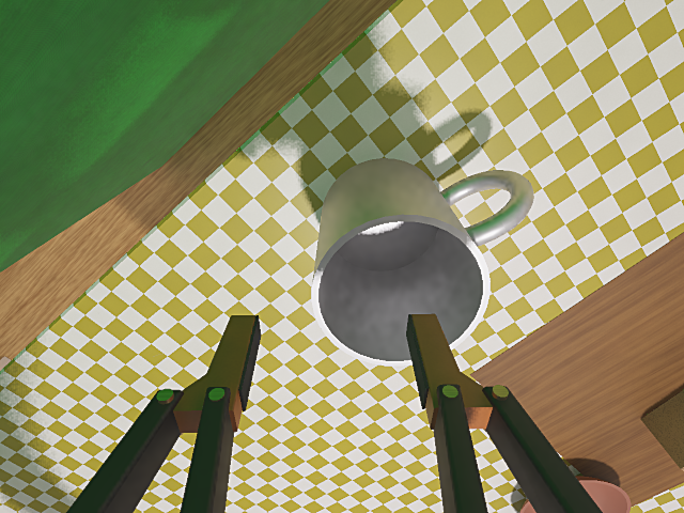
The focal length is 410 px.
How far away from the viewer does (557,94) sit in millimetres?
229

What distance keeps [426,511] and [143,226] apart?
3.844 ft

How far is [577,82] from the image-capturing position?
22.6 centimetres

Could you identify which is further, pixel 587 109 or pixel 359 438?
pixel 359 438

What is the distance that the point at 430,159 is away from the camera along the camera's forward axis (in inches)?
9.67

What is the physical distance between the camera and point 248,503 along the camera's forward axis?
1.300ft

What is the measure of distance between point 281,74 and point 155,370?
3.115 feet

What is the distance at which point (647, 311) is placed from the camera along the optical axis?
0.294 metres

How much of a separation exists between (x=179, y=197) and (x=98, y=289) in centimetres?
102.0

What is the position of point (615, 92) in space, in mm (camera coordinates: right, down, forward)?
(152, -91, 229)

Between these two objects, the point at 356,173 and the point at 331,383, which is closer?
the point at 356,173

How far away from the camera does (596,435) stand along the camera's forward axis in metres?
0.352

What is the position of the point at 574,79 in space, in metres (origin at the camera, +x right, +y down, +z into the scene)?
(0.127, -0.097, 0.226)

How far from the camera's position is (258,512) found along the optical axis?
402 millimetres

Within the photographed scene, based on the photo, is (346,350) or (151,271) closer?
(346,350)

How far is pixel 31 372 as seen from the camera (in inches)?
12.66

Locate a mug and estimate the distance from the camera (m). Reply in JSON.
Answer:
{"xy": [404, 255], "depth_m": 0.270}

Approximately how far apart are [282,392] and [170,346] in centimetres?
9.4
